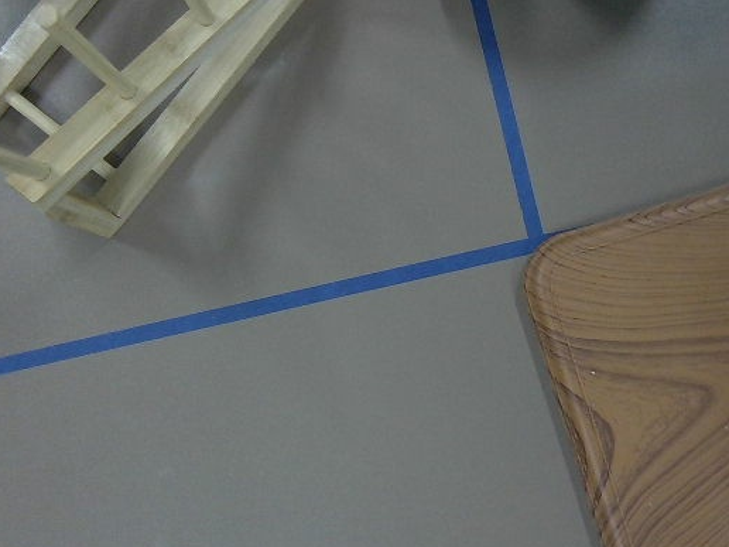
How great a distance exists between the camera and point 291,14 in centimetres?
41.8

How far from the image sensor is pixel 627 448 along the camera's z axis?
0.38 meters

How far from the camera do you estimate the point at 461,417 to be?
39.7 cm

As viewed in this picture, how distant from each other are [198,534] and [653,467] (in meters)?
0.27

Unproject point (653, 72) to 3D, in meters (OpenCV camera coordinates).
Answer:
(0.182, -0.127, 0.407)

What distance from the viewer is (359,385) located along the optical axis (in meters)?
0.40

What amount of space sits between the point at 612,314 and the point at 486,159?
0.12 m

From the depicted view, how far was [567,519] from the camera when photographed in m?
0.39

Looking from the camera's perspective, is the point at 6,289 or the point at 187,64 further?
the point at 6,289

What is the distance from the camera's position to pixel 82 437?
0.41 m

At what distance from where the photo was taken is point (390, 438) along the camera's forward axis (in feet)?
1.31

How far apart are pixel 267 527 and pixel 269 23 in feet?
0.99

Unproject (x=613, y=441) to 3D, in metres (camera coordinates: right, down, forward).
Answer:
(0.147, 0.099, 0.382)

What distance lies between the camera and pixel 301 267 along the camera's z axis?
16.05 inches

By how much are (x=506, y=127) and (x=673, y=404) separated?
195 millimetres

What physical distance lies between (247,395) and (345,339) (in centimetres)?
6.8

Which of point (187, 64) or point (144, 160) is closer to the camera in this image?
point (187, 64)

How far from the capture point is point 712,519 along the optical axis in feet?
1.24

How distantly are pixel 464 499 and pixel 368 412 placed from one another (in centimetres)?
7.8

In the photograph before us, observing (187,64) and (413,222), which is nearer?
(187,64)

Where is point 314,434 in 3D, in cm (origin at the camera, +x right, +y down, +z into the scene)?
(-3.0, 9.8, 40.0)
